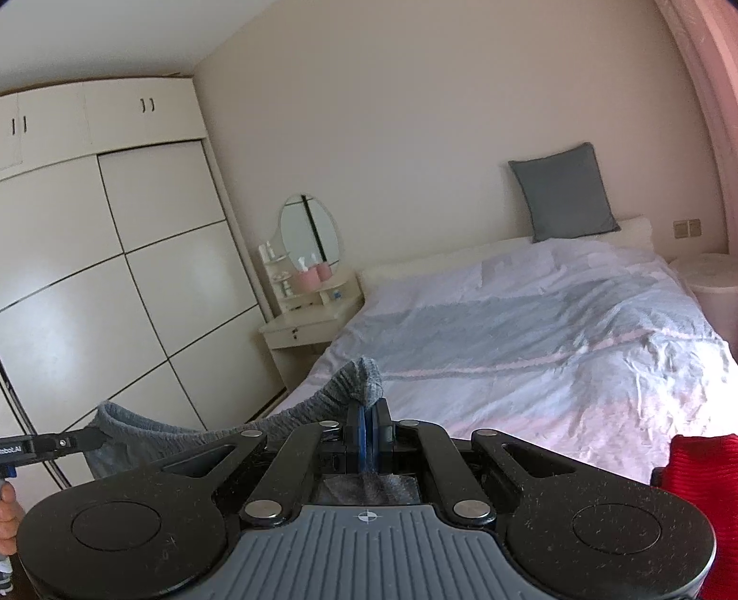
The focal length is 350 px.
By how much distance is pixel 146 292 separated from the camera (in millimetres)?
1631

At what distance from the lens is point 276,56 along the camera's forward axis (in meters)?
1.670

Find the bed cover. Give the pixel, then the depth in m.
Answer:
[535, 344], 1.005 m

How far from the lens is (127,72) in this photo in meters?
1.491

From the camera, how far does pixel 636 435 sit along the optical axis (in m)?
0.525

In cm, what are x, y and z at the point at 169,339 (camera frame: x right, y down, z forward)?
(-110.1, 20.7, 172.6)

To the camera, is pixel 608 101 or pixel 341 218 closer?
pixel 608 101

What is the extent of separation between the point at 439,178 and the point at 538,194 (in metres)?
0.474

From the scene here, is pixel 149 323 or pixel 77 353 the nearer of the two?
pixel 77 353

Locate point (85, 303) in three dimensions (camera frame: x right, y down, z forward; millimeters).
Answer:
(-1369, 0, 1300)

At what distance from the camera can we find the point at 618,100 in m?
1.067

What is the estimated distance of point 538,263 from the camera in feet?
3.943

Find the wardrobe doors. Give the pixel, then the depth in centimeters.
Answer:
[97, 297], 136.6 centimeters

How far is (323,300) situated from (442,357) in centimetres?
113.7

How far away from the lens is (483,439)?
3.18 inches

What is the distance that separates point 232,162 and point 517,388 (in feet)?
6.833

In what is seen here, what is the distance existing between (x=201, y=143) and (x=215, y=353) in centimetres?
139.5

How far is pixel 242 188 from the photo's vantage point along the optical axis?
6.908 feet

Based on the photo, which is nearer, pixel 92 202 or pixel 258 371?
pixel 92 202
